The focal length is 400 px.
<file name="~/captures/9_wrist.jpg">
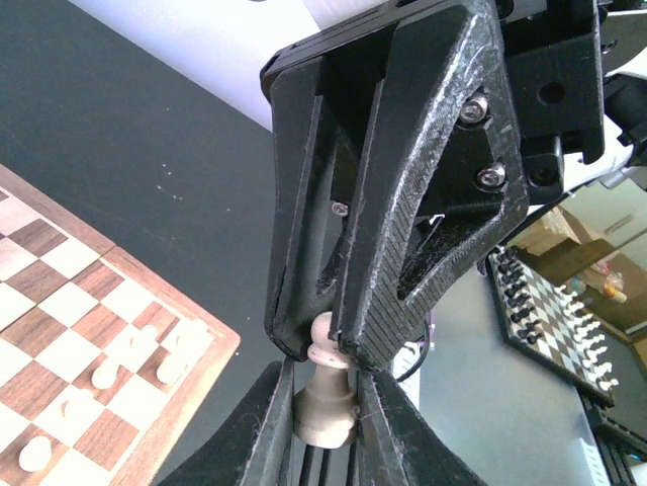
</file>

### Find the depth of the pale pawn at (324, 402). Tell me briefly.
It's about 9 centimetres away.

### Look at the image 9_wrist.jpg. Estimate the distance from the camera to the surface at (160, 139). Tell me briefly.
The surface at (160, 139) sits about 52 centimetres away.

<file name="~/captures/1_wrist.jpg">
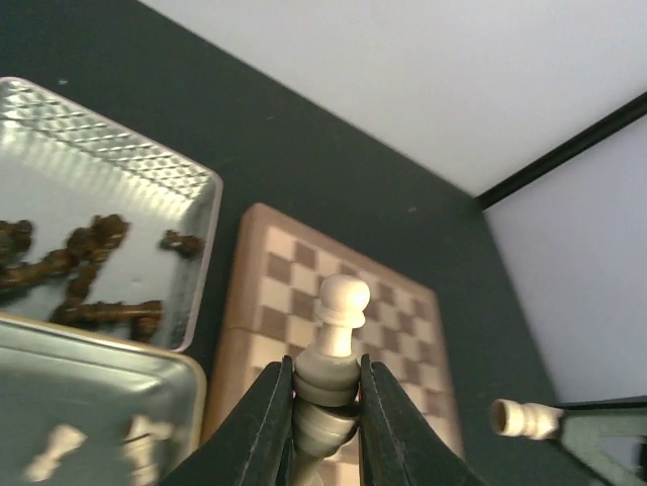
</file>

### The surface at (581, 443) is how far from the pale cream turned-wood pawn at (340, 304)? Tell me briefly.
Roughly 16 centimetres in a straight line.

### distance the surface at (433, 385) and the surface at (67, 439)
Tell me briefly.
I get 36 centimetres.

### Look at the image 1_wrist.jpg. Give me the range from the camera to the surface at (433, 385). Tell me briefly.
The camera is 46 centimetres from the surface at (433, 385).

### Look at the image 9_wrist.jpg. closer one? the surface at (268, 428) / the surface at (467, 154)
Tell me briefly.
The surface at (268, 428) is in front.

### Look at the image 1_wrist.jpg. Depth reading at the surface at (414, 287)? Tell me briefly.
I'd say 53 centimetres.

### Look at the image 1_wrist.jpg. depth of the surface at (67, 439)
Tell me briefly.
23 centimetres or so.

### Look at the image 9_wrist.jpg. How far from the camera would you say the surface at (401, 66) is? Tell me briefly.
Roughly 9 centimetres from the viewpoint.

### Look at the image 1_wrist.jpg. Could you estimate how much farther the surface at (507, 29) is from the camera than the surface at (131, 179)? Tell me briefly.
by 26 centimetres

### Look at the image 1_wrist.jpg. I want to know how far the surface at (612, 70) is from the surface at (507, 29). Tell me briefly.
My estimate is 25 centimetres.

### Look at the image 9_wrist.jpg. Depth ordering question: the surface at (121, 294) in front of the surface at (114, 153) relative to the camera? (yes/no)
Yes.

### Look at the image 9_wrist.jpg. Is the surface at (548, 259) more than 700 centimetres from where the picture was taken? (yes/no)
No.

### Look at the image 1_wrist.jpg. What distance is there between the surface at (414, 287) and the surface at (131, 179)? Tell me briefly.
That's roughly 36 centimetres.

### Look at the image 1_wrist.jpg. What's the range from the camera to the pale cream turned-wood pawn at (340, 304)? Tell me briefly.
Roughly 8 centimetres from the viewpoint.

